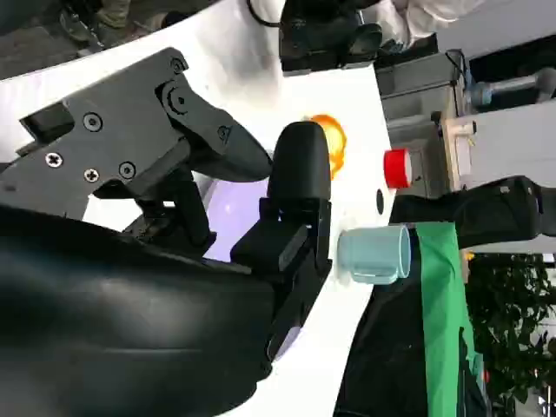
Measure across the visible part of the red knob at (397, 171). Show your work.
Physical size: about 9.4 cm
Edge pixels: (397, 148), (397, 188)
Size in the image = 188 - 148 = 40 px
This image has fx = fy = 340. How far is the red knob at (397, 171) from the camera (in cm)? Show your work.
Depth = focal length * physical size / size in the image = 340 * 9.4 / 40 = 79.9 cm
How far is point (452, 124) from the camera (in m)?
1.82
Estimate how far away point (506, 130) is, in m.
1.86
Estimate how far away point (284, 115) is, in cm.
40.0
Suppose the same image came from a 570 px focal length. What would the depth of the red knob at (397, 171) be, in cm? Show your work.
Depth = focal length * physical size / size in the image = 570 * 9.4 / 40 = 133.9 cm
